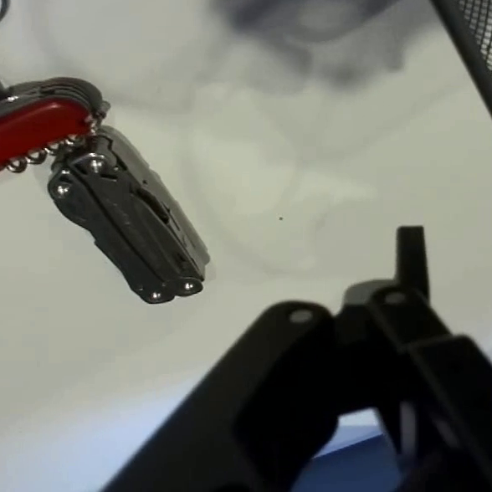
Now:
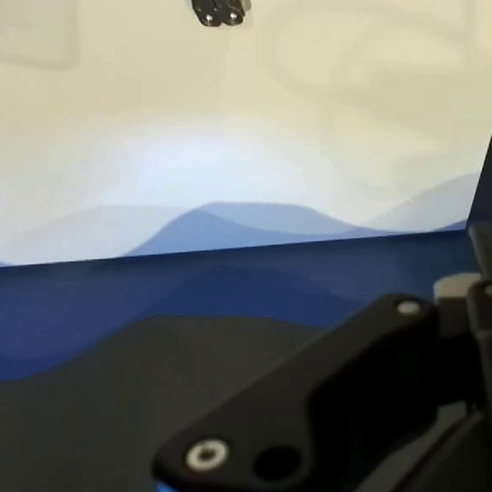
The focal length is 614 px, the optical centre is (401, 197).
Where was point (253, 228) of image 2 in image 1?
hidden
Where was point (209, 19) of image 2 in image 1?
[156, 296]
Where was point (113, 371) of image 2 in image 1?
out of view
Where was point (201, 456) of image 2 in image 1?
on the gripper
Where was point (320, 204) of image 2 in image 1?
hidden
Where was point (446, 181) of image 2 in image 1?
hidden
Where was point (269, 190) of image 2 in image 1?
hidden
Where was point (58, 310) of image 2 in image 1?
out of view
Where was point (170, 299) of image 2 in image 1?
out of view
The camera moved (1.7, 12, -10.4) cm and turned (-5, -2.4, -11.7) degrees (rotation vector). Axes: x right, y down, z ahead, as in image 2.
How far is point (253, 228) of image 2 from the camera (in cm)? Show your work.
Same point in image 1: hidden, so can't triangulate
Depth by eye ≈ 62.5 cm
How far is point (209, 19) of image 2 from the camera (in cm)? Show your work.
Same point in image 1: (156, 296)
Lens distortion: small
With the camera's turn undone = (156, 296) rotated by (5, 2.4, 11.7) degrees = (178, 193)
Disparity in y = 193 − 19 = 174 px
Pixels from centre = 193 − 197 = -4 px
Depth = (focal length × move down − pixels from centre × move ahead) ÷ disparity = (614 × 12 − (-4) × (-10.4)) ÷ 174 = (7368 − 41.6) ÷ 174 = 7326.4 ÷ 174 = 42.1 cm
